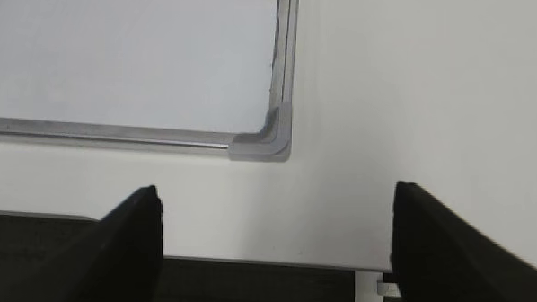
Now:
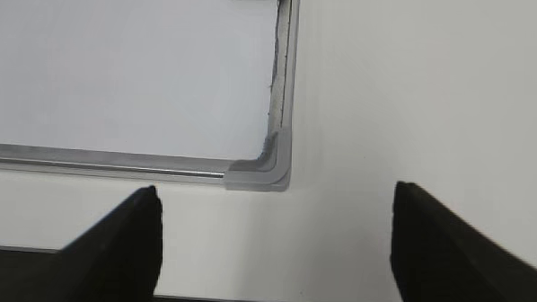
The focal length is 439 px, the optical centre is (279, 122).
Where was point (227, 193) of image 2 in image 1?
[231, 163]
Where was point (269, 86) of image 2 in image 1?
[270, 65]
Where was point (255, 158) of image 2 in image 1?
[257, 131]
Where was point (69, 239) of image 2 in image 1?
[85, 206]
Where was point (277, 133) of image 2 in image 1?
[277, 108]
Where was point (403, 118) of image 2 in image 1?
[397, 94]
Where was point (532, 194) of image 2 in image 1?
[516, 164]
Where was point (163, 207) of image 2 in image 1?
[172, 176]
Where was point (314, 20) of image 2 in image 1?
[313, 2]
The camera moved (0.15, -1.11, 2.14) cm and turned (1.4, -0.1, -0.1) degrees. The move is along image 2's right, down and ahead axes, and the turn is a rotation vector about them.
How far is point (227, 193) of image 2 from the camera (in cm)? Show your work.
Same point in image 1: (231, 163)
Lens distortion: small
Corrected for the turn = (231, 163) rotated by (-1.4, 0.1, 0.1) degrees = (232, 174)
Shift in y = 174 - 193 = -19 px
Pixels from centre = 174 - 122 = 52 px
Depth = (focal length × move down - pixels from centre × move ahead) / shift = (439 × (-1.11) - 52 × 2.14) / (-19) = (-487.29 - 111.28) / (-19) = -598.57 / (-19) = 31.5 cm
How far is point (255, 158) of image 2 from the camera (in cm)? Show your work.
Same point in image 1: (257, 131)
Lens distortion: small
Corrected for the turn = (257, 131) rotated by (-1.4, 0.1, 0.1) degrees = (258, 142)
Shift in y = 142 - 158 = -16 px
Pixels from centre = 142 - 122 = 20 px
Depth = (focal length × move down - pixels from centre × move ahead) / shift = (439 × (-1.11) - 20 × 2.14) / (-16) = (-487.29 - 42.8) / (-16) = -530.09 / (-16) = 33.1 cm
